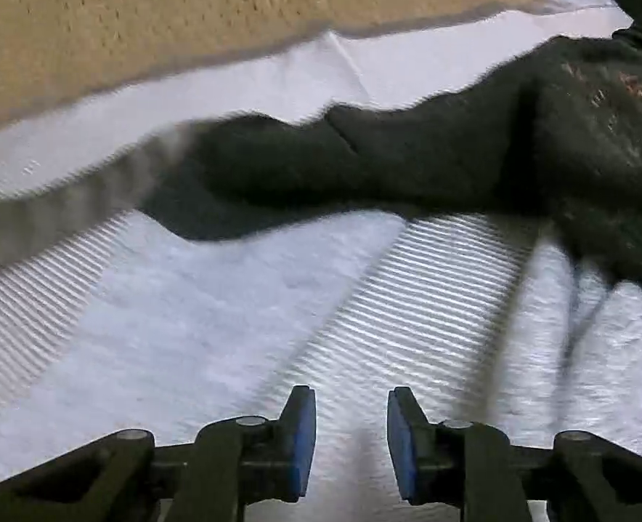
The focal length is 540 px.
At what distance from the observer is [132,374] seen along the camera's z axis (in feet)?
0.762

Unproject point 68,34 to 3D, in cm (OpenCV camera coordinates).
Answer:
(-25.7, -22.6, 46.6)

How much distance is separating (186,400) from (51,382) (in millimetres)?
76

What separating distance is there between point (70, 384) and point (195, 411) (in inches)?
2.74

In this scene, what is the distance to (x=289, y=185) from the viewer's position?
10.64 inches

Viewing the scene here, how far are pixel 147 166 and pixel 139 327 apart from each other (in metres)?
0.099

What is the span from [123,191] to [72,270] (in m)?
0.054

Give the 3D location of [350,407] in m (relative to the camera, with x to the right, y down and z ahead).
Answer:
(0.010, 0.054, 0.193)

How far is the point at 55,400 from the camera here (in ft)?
0.742

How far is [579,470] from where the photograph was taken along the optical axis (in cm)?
8.0

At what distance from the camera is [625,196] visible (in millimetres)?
185

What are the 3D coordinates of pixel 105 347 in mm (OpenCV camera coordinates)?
(-104, 42, 244)

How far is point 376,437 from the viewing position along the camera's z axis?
182 millimetres

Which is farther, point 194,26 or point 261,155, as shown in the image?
point 194,26

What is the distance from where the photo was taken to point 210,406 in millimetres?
214

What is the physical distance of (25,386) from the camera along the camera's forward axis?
23.3cm

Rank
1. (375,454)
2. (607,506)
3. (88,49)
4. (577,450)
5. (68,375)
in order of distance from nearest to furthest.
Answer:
(607,506) → (577,450) → (375,454) → (68,375) → (88,49)

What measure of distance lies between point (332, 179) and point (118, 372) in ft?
0.455

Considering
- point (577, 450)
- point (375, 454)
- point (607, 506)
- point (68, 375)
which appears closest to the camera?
point (607, 506)

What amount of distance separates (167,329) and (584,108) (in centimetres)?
21.3

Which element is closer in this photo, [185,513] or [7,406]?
[185,513]

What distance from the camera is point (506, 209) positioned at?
254 millimetres

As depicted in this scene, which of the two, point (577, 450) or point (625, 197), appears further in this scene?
point (625, 197)
